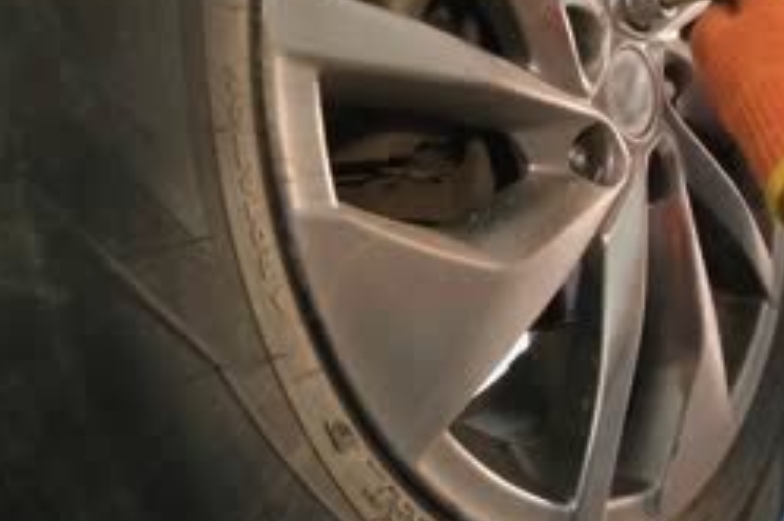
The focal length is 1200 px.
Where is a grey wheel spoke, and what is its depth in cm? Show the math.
Location: (690, 345)
Opposite edges: (674, 165), (700, 484)
Span in the image = sqrt((700 - 674)^2 + (484 - 165)^2) = 320 px
True span: about 15.8 cm
Depth = focal length * true span / span in the image = 1200 * 15.8 / 320 = 59.2 cm
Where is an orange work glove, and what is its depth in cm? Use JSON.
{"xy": [782, 74], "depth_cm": 50.5}
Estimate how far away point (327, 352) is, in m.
0.379
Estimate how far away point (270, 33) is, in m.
0.373
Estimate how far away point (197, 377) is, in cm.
33.5
